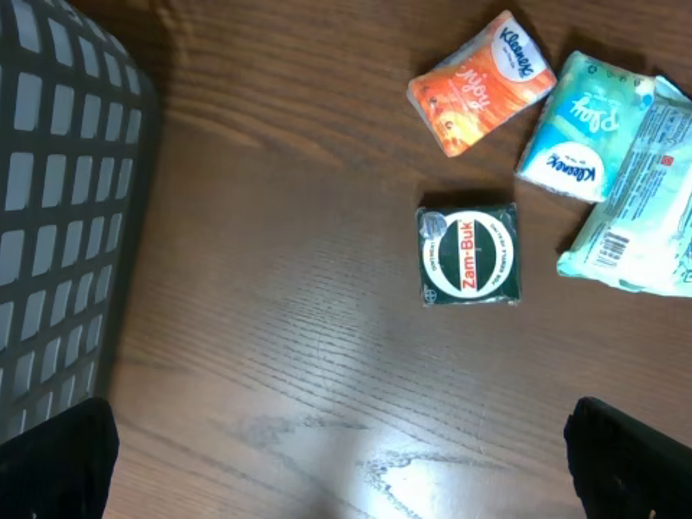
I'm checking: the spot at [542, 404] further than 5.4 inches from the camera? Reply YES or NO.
YES.
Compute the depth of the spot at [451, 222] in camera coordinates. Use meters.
0.294 meters.
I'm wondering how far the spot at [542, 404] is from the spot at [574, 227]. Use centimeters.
12.5 centimeters.
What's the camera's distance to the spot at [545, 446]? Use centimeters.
33.2 centimeters.
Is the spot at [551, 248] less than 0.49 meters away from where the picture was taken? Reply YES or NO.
YES.
